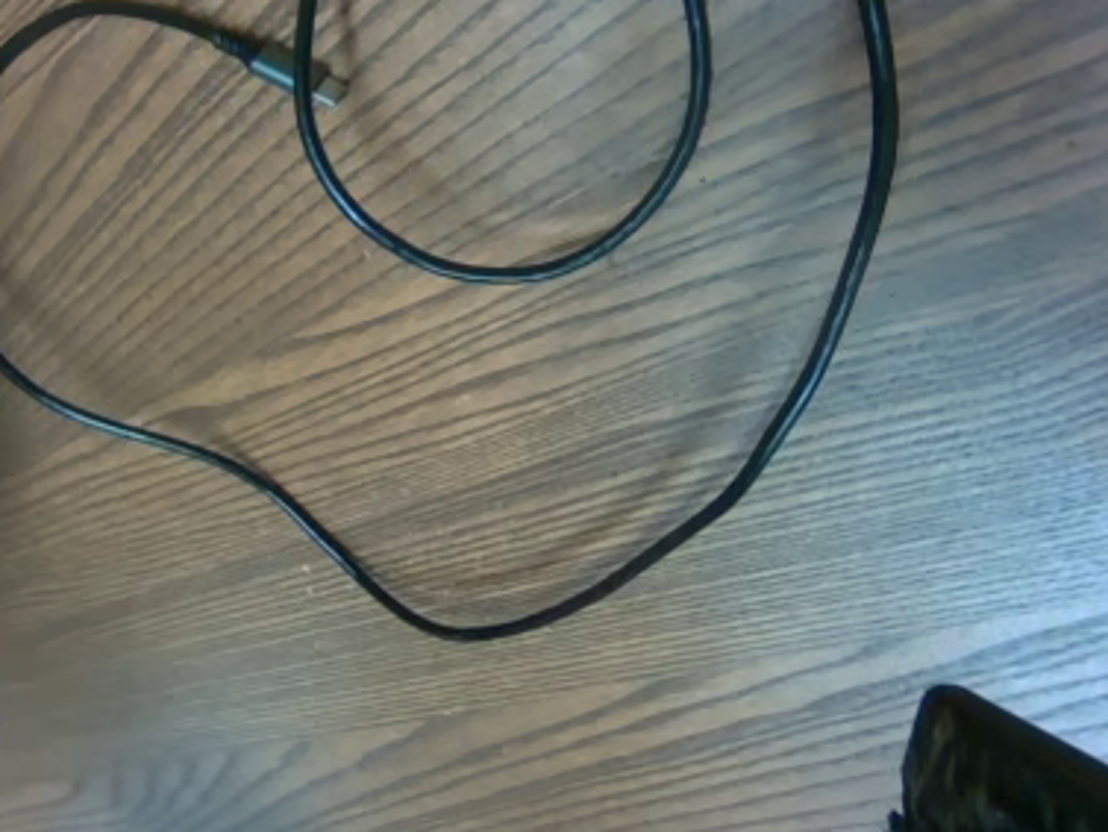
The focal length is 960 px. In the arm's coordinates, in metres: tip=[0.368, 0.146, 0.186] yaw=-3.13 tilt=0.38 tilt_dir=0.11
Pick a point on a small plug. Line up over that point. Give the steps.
Small plug: pixel (268, 63)
Going straight down, the gripper lands at: (720, 210)
Gap right in the picture: about -0.138 m
Gap up in the picture: about 0.031 m
Picture right, in the arm's axes = (cos(yaw), sin(yaw)) = (cos(-3.13), sin(-3.13)) = (-1.000, -0.012)
Picture up, in the arm's axes = (-sin(yaw), cos(yaw)) = (0.012, -1.000)
Move = gap right * picture right + gap up * picture up = -0.138 * (-1.000, -0.012) + 0.031 * (0.012, -1.000) = (0.138, -0.029) m
New position = tip + move = (0.368, 0.146) + (0.138, -0.029) = (0.506, 0.117) m
Length of the move = sqrt(0.138^2 + (-0.029)^2) = 0.141 m
Lined up before moving (within 0.02 m)? 0.141 >= 0.02, so no
